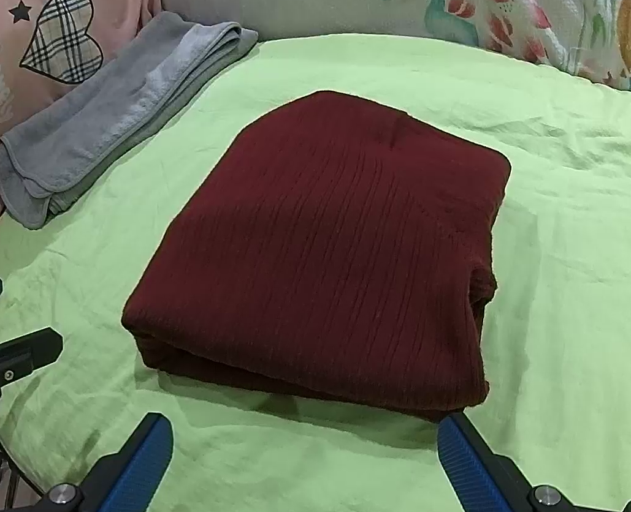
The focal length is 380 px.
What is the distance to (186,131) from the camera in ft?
1.636

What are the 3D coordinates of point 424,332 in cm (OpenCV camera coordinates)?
(5.4, 3.7, 18.0)

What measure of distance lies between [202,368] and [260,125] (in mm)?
209

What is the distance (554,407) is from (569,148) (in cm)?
29.9

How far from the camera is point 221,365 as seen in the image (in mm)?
226

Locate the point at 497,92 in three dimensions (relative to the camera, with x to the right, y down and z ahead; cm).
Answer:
(22.5, -21.4, 40.4)

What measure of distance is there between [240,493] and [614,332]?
0.266 meters

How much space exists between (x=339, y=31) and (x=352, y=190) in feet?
1.572

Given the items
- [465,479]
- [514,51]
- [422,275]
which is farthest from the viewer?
[514,51]

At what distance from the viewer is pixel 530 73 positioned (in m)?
0.421

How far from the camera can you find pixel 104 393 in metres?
0.239

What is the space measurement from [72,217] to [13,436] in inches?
11.56

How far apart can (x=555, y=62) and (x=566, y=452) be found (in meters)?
0.532

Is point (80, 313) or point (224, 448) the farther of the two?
point (80, 313)

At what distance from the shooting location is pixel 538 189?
316 mm

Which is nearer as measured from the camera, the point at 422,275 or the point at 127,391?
the point at 422,275

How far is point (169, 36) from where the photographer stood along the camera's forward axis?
0.625m

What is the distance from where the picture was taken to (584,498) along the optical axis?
130 millimetres

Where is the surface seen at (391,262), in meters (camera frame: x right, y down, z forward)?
(0.042, 0.003, 0.208)

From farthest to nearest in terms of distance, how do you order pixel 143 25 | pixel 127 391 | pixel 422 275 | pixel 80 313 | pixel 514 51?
pixel 143 25 > pixel 514 51 > pixel 80 313 > pixel 127 391 > pixel 422 275

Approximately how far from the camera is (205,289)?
211 millimetres

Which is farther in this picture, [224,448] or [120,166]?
[120,166]

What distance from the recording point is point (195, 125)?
503 mm
